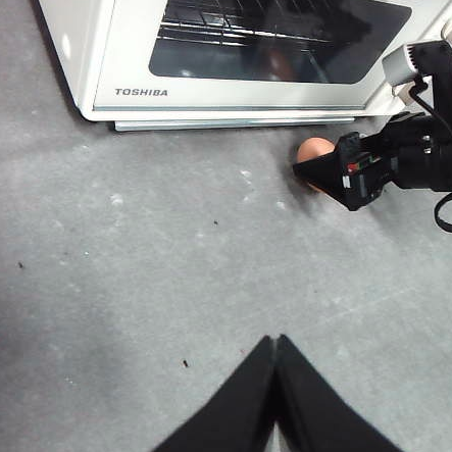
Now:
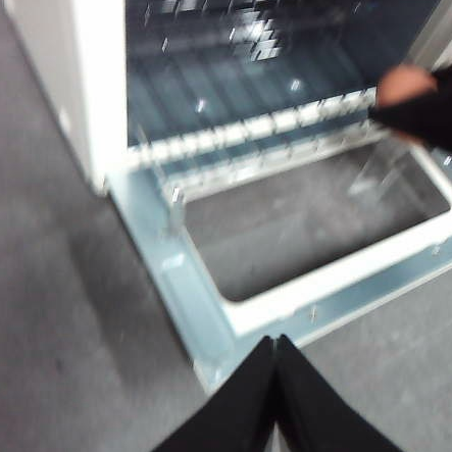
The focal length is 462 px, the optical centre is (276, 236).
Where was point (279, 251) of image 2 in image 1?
[241, 211]
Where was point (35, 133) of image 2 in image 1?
[26, 65]
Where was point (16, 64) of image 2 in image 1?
[18, 5]
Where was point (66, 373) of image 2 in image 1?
[27, 274]
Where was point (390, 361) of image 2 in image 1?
[330, 320]
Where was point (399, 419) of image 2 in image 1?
[333, 369]
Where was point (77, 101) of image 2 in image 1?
[88, 18]
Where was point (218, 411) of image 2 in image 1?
on the gripper
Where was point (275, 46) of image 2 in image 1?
hidden
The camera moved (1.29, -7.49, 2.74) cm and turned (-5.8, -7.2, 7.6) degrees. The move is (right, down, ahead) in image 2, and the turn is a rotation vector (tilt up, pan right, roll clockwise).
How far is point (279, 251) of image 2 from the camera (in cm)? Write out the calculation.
In image 1: (241, 211)
Lens distortion: small
Without the rotation = (241, 211) rotated by (5.8, 7.2, -7.6) degrees = (293, 165)
Parallax in y = 165 - 251 = -86 px
Pixels from centre = 165 - 236 = -71 px
Depth = (focal length * move down - pixels from centre * move ahead) / parallax = (462 * (-7.49) - (-71) * 2.74) / (-86) = (-3460.38 - (-194.54)) / (-86) = -3265.84 / (-86) = 38.0 cm
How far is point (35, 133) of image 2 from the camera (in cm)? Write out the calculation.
In image 1: (26, 65)
Lens distortion: small
Without the rotation = (26, 65) rotated by (5.8, 7.2, -7.6) degrees = (66, 53)
Parallax in y = 53 - 133 = -80 px
Pixels from centre = 53 - 236 = -183 px
Depth = (focal length * move down - pixels from centre * move ahead) / parallax = (462 * (-7.49) - (-183) * 2.74) / (-80) = (-3460.38 - (-501.42)) / (-80) = -2958.96 / (-80) = 37.0 cm
